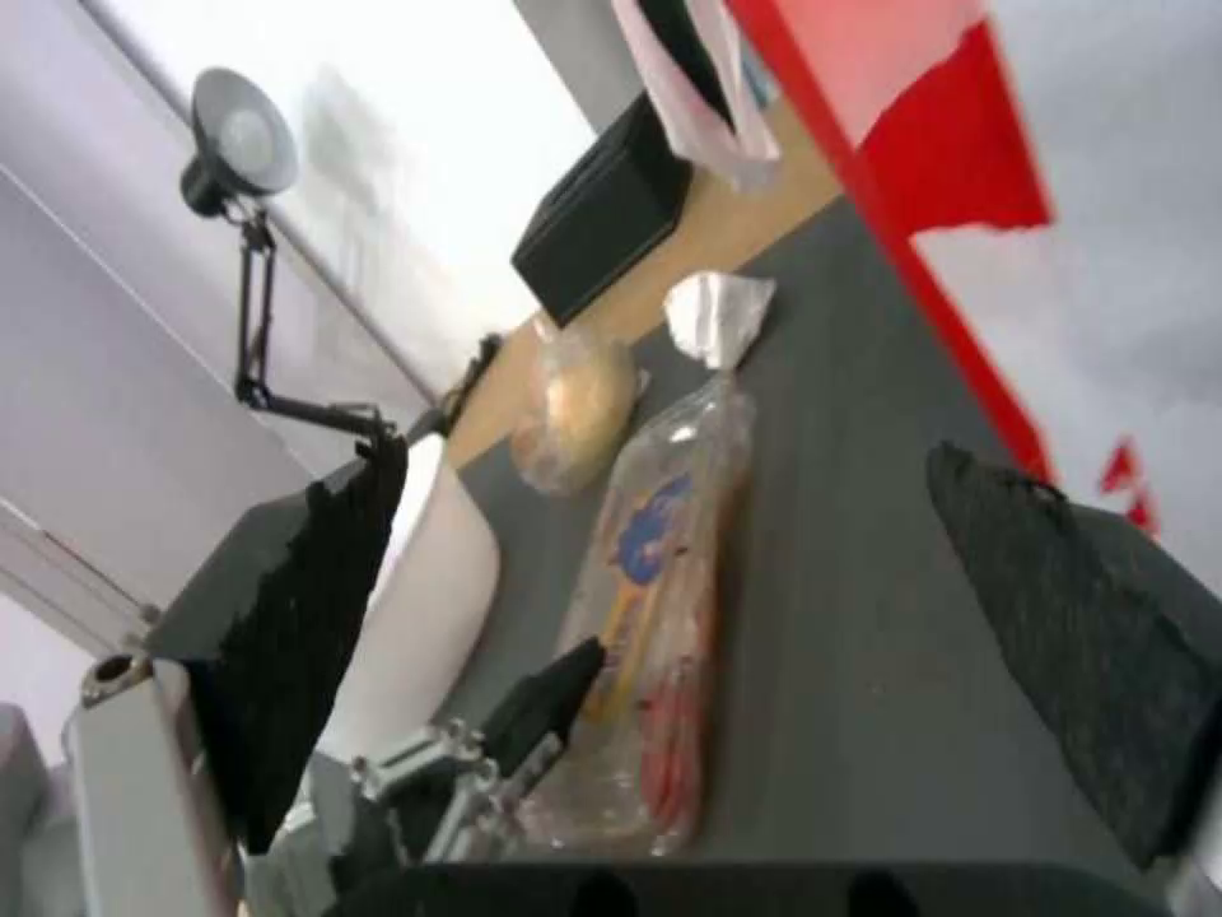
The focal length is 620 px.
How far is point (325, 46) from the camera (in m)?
0.85
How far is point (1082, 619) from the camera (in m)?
0.08
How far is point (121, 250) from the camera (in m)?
1.15
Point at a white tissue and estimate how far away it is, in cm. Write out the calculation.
Location: (714, 310)
Edges: (667, 296), (758, 330)
Apparent span = sqrt((758 - 667)^2 + (330 - 296)^2) = 97 px
Real span ≈ 6.5 cm
Depth = focal length * real span / apparent span = 620 * 6.5 / 97 = 41.5 cm
